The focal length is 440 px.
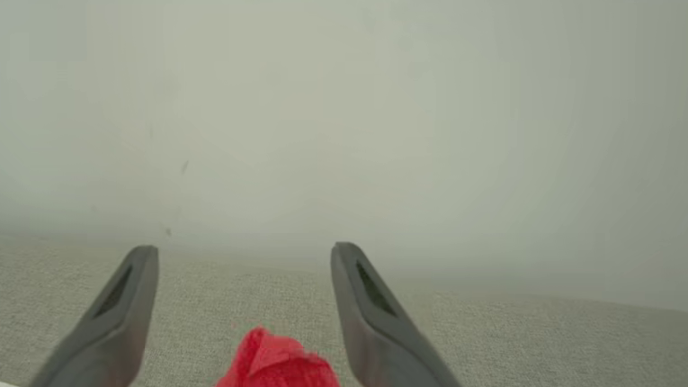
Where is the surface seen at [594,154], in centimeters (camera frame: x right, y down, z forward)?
(22.7, -3.4, 45.7)

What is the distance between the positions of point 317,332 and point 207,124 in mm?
264

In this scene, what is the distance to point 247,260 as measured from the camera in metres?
0.52

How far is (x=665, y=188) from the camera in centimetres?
47.2

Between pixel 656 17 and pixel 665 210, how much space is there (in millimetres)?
187

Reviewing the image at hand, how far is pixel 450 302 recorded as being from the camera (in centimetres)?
31.2

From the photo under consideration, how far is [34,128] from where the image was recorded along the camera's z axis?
44.2 centimetres

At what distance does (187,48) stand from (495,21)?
26.6cm

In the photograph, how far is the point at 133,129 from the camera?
443mm

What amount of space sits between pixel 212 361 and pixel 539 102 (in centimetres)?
35.8

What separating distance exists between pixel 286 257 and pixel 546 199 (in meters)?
0.28

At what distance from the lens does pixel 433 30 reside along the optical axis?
0.41 metres

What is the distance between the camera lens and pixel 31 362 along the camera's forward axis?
0.714 ft

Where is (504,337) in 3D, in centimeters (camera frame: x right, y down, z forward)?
(9.9, 8.9, 28.6)

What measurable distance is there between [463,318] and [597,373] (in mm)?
76

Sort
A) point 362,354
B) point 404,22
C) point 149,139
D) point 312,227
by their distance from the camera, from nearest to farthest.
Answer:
point 362,354, point 404,22, point 149,139, point 312,227

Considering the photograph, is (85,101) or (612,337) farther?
(85,101)

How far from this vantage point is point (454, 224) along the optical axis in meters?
0.49

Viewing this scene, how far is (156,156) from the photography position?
45.7 cm

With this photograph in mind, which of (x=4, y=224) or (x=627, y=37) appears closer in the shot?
(x=627, y=37)

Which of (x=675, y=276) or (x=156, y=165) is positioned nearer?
(x=156, y=165)

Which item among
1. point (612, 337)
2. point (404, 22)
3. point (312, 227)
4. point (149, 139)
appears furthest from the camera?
point (312, 227)

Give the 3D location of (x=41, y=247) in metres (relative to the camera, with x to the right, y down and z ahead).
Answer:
(-0.249, 0.042, 0.326)
